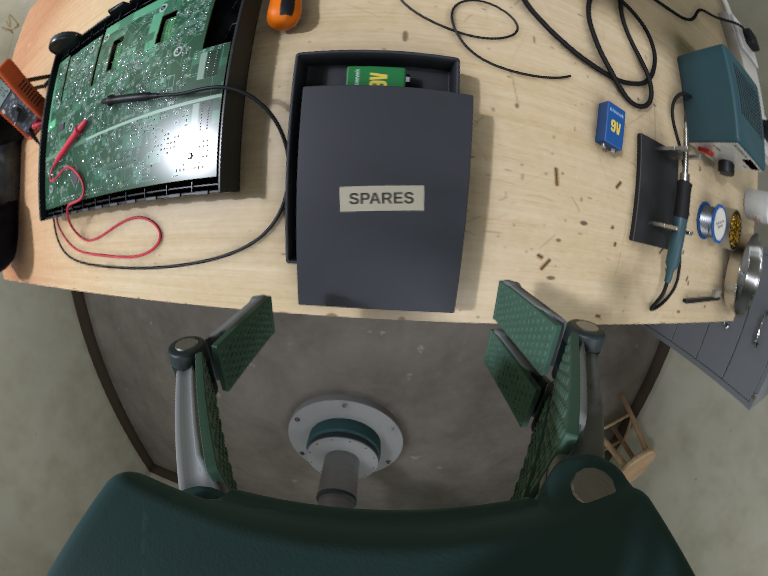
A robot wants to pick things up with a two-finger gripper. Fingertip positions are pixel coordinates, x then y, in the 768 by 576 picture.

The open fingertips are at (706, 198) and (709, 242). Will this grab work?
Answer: Yes

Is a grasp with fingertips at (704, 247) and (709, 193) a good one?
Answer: Yes

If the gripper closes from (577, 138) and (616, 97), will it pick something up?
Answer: No

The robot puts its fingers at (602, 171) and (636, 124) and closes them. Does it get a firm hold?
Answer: No

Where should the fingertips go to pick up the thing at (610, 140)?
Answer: [[593, 89], [617, 167]]

